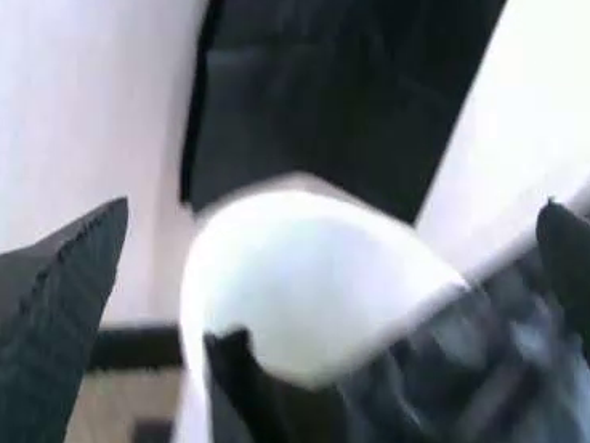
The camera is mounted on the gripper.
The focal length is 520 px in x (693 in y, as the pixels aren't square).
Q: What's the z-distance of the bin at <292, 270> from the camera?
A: 44.0 cm.
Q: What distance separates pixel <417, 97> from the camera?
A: 53.4 cm.
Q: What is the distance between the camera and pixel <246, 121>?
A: 46.8 cm.
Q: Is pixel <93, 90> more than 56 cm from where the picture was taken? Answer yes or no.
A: No.
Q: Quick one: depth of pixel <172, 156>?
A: 50.9 cm.
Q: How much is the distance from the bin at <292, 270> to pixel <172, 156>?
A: 15.8 cm.
